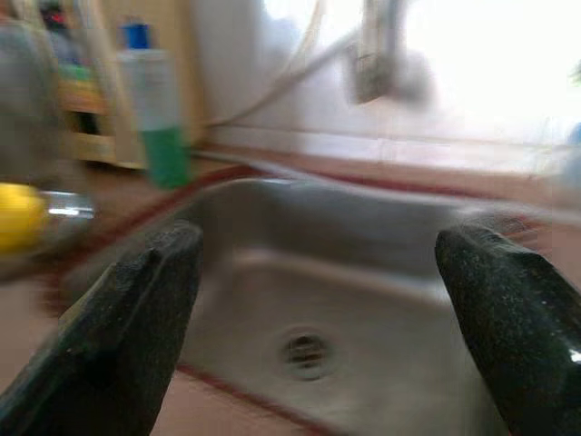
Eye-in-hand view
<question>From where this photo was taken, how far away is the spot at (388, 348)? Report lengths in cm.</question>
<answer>42 centimeters.</answer>
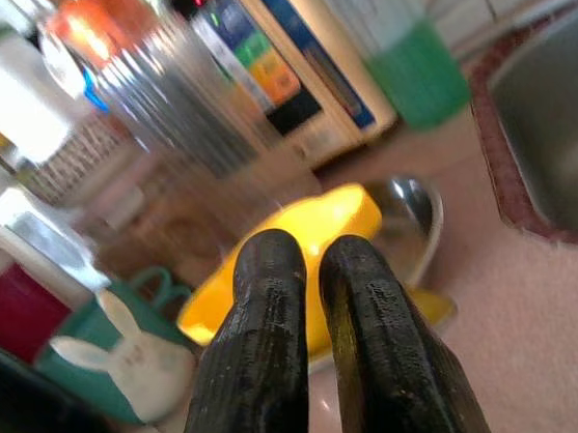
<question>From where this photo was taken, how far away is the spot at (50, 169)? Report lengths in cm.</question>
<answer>32 centimeters.</answer>
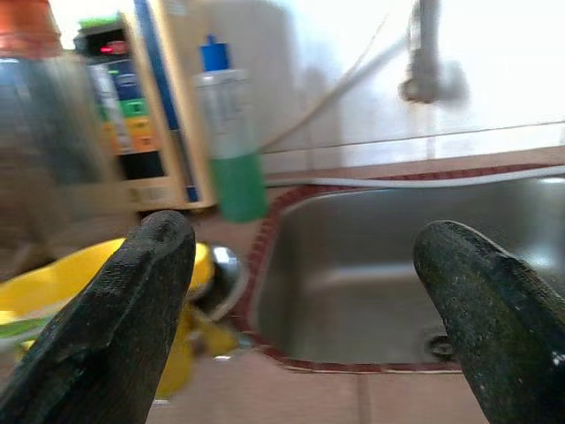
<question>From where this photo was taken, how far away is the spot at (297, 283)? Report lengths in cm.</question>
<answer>46 centimeters.</answer>
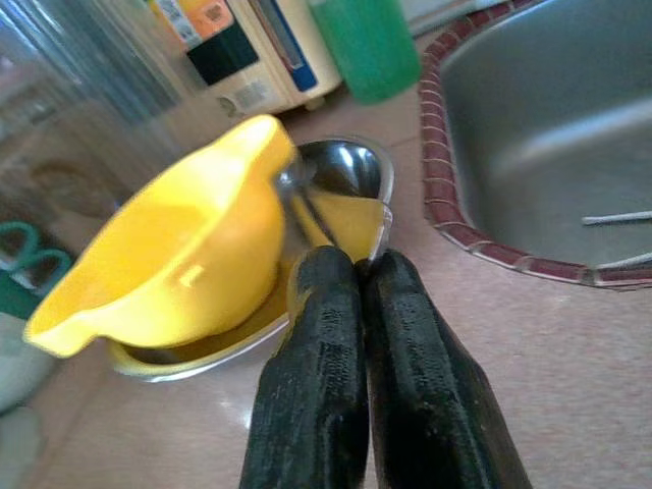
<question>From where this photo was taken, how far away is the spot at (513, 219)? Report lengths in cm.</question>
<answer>35 centimeters.</answer>
